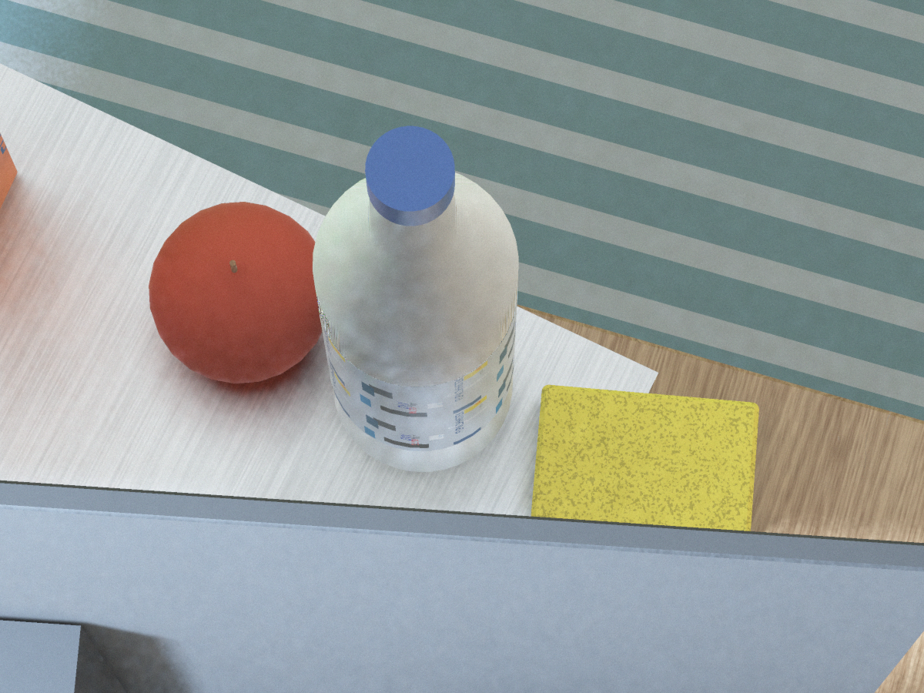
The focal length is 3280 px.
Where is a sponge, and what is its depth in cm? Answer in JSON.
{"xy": [644, 458], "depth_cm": 135.3}
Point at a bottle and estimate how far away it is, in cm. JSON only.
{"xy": [418, 306], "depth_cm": 117.1}
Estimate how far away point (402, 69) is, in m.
2.382
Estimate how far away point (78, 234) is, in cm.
140.4
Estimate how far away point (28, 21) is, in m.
2.392
